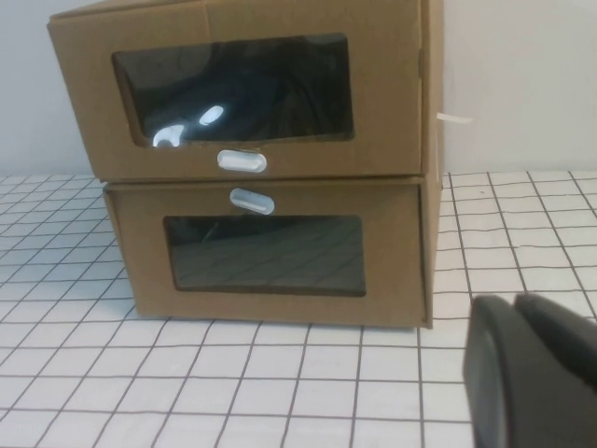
I need the length of the box at (283, 251).
A. 11.5 inches B. 5.0 inches C. 7.6 inches
-> A. 11.5 inches
